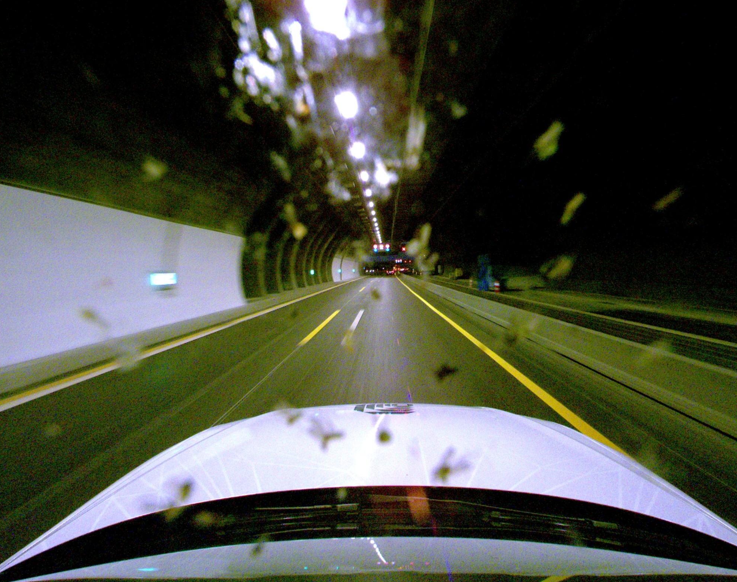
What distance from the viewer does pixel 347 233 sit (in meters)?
43.4

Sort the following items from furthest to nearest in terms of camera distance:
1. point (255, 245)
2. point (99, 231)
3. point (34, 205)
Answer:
point (255, 245), point (99, 231), point (34, 205)

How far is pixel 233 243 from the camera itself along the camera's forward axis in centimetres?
1517

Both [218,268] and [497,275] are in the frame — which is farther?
[497,275]

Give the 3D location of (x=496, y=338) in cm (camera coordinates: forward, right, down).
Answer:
(760, 271, 99)

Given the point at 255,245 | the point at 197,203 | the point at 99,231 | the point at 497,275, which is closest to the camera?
the point at 99,231

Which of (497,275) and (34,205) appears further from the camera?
(497,275)

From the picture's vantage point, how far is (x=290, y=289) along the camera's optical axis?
993 inches

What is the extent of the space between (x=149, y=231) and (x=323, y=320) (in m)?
5.32

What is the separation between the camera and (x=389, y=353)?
21.3ft

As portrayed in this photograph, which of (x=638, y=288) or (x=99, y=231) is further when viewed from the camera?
(x=638, y=288)

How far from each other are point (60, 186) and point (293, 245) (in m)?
18.1

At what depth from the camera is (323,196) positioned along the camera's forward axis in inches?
914

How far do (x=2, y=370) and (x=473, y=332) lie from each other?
8.46 meters

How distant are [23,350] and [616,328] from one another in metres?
12.0

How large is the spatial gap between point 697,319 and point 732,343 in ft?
12.5

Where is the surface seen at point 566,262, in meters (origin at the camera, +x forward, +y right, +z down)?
(20.31, 11.37, -1.61)

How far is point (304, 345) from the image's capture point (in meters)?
7.38

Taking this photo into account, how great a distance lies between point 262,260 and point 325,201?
7622 mm

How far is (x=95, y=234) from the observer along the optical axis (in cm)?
812

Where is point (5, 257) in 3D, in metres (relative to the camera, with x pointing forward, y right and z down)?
(6.34, -6.21, -0.59)

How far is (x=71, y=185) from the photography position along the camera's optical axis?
719 centimetres

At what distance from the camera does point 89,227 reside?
7945 millimetres
